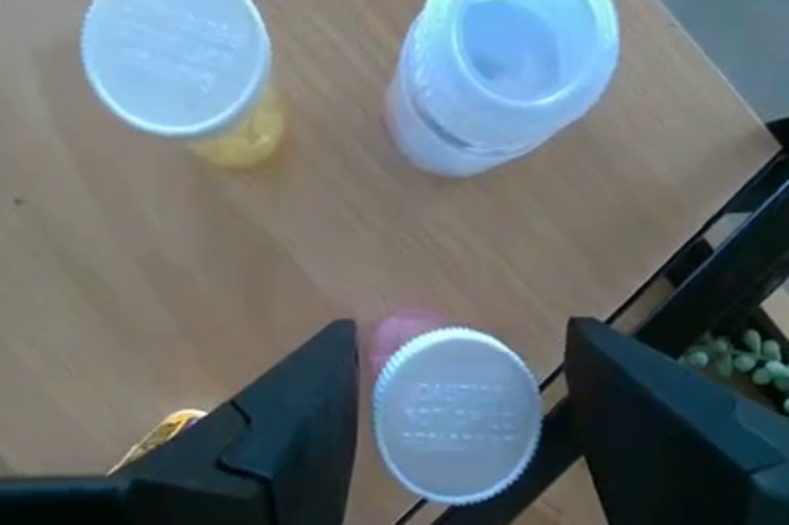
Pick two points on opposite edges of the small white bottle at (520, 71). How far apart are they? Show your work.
Physical size ≈ 3.2 cm
Edge pixels: (415, 19), (589, 106)
Size in pixels = √((589 − 415)² + (106 − 19)²) = 195 px
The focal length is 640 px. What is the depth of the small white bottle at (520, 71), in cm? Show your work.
Depth = focal length × physical size / size in pixels = 640 × 3.2 / 195 = 10.5 cm
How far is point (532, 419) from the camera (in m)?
0.09
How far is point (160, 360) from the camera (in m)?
0.15
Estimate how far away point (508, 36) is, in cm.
9.8
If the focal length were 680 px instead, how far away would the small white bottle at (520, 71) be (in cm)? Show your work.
Depth = focal length × physical size / size in pixels = 680 × 3.2 / 195 = 11.2 cm
